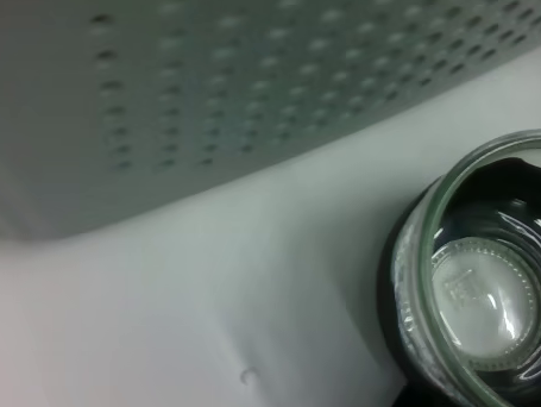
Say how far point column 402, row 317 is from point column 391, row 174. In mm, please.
62 millimetres.

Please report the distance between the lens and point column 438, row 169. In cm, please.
22.9 centimetres.

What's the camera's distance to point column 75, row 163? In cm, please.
14.2 centimetres.

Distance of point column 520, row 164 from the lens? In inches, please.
7.8 inches.

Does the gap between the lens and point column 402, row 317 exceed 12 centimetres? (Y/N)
Y.

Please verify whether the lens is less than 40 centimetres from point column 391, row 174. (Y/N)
Y.

